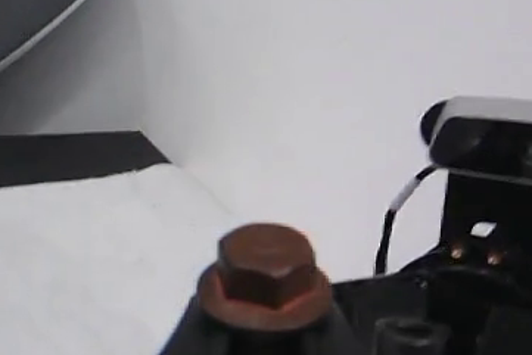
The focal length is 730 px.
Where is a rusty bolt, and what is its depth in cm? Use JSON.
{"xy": [264, 286], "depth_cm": 9.7}
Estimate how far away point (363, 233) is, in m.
0.781
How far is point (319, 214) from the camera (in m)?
0.807
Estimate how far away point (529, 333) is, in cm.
21.3
